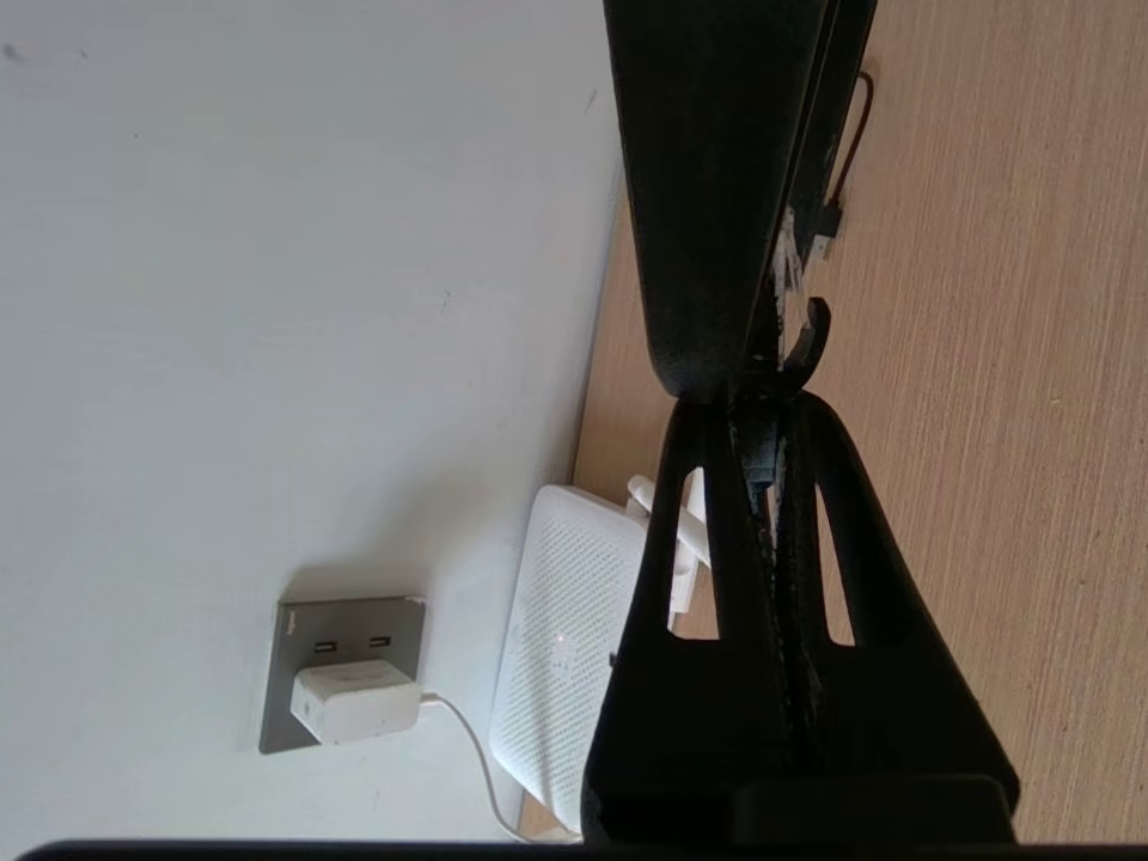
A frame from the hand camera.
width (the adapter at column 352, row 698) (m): 0.044
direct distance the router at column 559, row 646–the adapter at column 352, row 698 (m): 0.124
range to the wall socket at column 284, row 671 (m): 0.434
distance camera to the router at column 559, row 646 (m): 0.493
